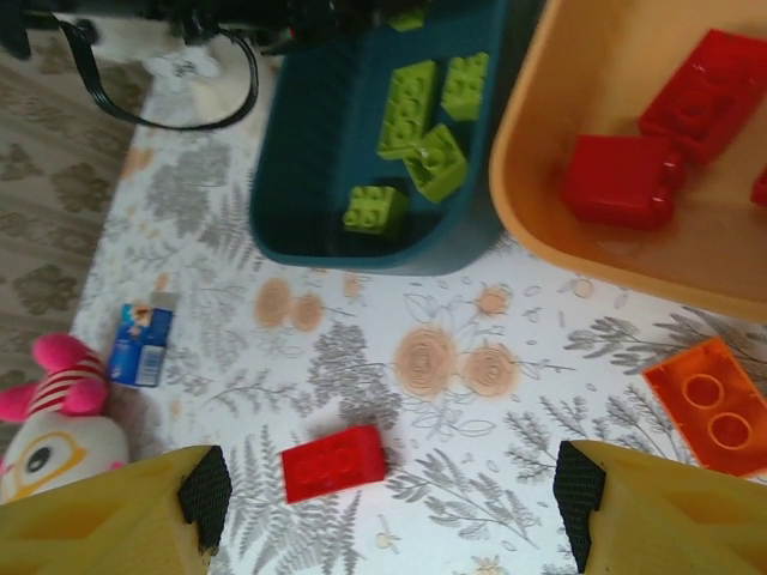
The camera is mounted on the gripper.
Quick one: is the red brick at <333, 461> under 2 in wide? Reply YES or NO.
YES
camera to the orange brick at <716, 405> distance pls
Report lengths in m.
~0.175 m
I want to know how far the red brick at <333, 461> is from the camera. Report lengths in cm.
~27.1 cm
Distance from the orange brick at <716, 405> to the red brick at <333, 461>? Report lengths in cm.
~19.1 cm
